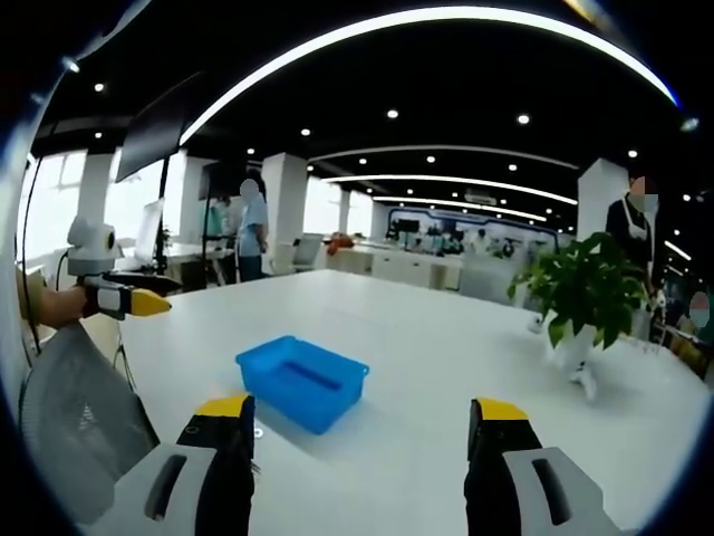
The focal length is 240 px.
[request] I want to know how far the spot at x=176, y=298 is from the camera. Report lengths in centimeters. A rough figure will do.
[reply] 62 cm
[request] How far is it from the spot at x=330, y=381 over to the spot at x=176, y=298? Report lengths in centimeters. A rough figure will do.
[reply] 64 cm
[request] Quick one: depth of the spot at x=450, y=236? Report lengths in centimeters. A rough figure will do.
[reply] 486 cm
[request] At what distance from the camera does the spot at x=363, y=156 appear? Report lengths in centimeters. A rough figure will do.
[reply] 420 cm
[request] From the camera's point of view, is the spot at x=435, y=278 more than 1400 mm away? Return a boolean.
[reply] true
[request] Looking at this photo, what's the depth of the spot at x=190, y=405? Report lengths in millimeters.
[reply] 234 mm
